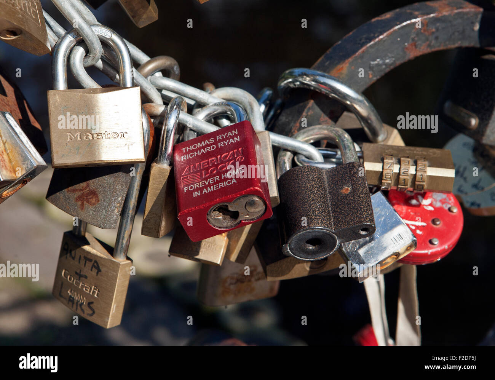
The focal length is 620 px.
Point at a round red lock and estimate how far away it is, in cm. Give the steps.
Position in the image: (430, 224)
Endpoints: (417, 193), (443, 256)
Size in the image = √((443 - 417)² + (256 - 193)²) = 68 px
Actual size ≈ 3.6 cm
Distance = focal length × actual size / size in the image = 620 × 3.6 / 68 = 32.8 cm
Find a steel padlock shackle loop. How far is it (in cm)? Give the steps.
Position in the image: (211, 128)
Endpoints: (142, 105), (322, 157)
Size in the image = √((322 - 142)² + (157 - 105)²) = 187 px
Actual size ≈ 8.8 cm
Distance = focal length × actual size / size in the image = 620 × 8.8 / 187 = 29.2 cm
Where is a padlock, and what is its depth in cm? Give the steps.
Position in the image: (99, 263)
Endpoints: (82, 315), (148, 120)
Size in the image = √((148 - 82)² + (315 - 120)²) = 206 px
Actual size ≈ 10.2 cm
Distance = focal length × actual size / size in the image = 620 × 10.2 / 206 = 30.7 cm
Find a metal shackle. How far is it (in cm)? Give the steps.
Position in the image: (337, 95)
Endpoints: (287, 70), (386, 130)
Size in the image = √((386 - 287)² + (130 - 70)²) = 116 px
Actual size ≈ 5.7 cm
Distance = focal length × actual size / size in the image = 620 × 5.7 / 116 = 30.5 cm
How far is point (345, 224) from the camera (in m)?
0.268
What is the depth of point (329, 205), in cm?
27.6
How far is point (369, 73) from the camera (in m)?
0.325
